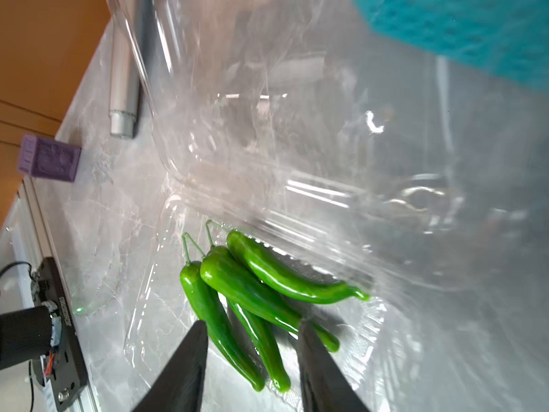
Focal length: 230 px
camera depth of the pepper at pixel (252, 253): 0.167 m
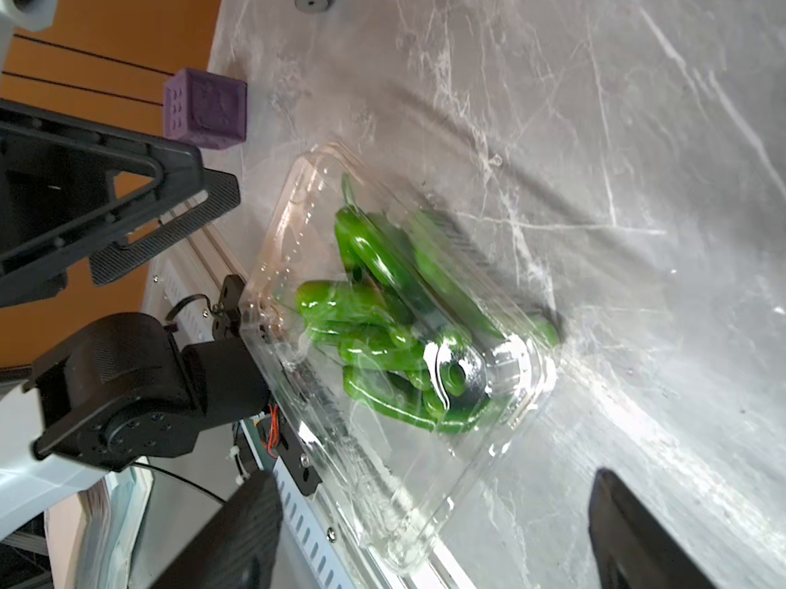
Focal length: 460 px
camera depth of the container at pixel (397, 471): 0.293 m
